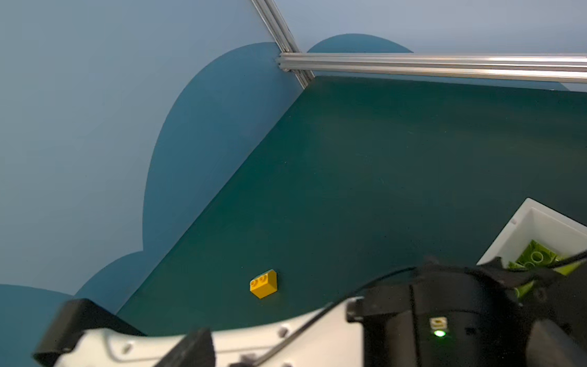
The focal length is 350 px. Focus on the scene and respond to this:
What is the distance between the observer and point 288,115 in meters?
0.916

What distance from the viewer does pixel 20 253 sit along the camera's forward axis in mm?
713

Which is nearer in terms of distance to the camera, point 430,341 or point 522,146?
point 430,341

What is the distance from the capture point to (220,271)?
0.699m

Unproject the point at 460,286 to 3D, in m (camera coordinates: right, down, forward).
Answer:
(0.075, 0.043, 0.150)

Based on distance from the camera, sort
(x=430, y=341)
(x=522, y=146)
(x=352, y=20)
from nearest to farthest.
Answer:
(x=430, y=341)
(x=522, y=146)
(x=352, y=20)

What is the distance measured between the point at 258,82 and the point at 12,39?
0.452 metres

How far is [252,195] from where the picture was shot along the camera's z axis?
79.0cm

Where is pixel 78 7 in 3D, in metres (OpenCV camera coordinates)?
(-0.364, -0.291, 0.662)

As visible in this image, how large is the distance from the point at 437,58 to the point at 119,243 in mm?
723

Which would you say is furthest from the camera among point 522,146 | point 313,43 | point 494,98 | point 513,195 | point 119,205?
point 313,43

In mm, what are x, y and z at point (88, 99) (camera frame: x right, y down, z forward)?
(-361, -148, 707)

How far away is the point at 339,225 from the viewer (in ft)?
2.003

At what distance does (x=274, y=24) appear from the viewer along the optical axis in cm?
88.0

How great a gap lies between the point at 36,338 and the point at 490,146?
0.872m

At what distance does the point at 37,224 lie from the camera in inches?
28.19

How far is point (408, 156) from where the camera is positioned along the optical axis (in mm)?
617

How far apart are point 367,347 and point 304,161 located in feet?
2.039

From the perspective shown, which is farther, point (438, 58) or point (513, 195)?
point (438, 58)

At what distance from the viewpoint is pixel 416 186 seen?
571 millimetres

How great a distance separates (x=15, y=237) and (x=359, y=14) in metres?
0.726

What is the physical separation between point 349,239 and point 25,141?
1.836ft

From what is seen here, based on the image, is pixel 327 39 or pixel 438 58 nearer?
pixel 438 58
